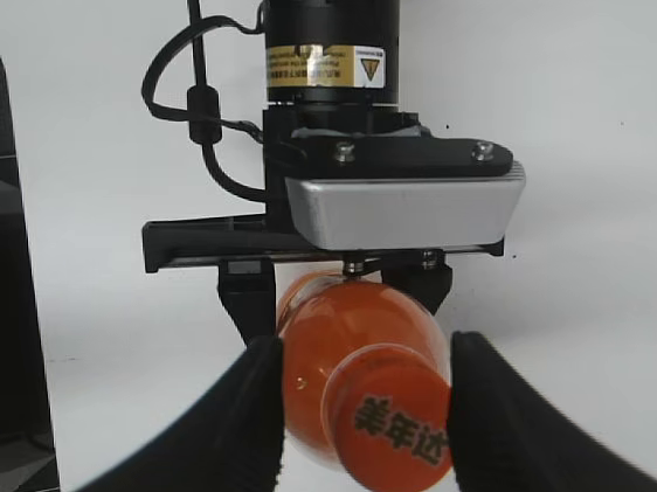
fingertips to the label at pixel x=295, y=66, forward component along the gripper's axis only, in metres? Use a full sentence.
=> The gripper's remaining advance to be level with the label at pixel x=295, y=66 is 0.132 metres.
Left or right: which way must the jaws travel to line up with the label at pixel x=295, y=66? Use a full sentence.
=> The lateral correction needed for the label at pixel x=295, y=66 is to the left.
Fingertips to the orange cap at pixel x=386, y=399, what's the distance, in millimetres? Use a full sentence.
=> The Euclidean distance from the gripper fingertips to the orange cap at pixel x=386, y=399 is 7 millimetres.
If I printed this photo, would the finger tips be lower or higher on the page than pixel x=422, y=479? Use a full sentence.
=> In the photo, the finger tips appear higher than pixel x=422, y=479.
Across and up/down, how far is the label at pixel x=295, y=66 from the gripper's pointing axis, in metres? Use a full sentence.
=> It's 0.026 metres left and 0.049 metres up in the gripper's frame.
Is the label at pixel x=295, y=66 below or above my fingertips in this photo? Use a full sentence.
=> The label at pixel x=295, y=66 appears above the fingertips in the photo.
